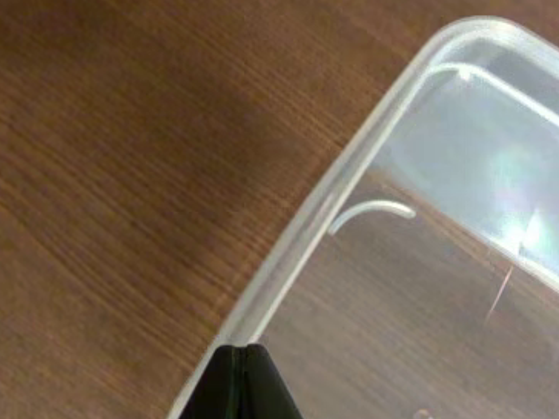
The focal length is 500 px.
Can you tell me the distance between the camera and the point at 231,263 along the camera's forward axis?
208 millimetres

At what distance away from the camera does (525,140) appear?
0.237 metres

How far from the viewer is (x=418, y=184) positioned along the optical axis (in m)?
0.226

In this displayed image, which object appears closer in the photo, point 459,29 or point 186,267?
point 186,267

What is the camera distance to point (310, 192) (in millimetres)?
218

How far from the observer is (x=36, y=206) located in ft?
0.653

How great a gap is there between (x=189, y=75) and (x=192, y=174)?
0.045 meters

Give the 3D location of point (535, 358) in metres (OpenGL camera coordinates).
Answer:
(0.109, -0.064, -0.222)

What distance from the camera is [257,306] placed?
207 mm

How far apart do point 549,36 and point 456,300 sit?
0.458 ft

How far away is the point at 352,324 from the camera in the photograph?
212mm

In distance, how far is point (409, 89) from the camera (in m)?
0.233

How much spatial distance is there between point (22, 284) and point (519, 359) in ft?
0.688

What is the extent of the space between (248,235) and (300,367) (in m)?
0.058

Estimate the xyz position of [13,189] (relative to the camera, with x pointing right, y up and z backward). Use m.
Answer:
(-0.110, 0.008, -0.199)

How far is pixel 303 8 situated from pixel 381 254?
0.119 m

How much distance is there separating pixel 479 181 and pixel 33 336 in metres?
0.201

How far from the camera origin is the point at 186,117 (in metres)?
0.215

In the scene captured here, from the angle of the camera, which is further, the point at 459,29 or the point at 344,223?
the point at 459,29

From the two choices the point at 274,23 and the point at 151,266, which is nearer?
the point at 151,266

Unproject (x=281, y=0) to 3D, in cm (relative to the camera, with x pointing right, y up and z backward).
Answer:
(0.1, 9.8, -23.1)
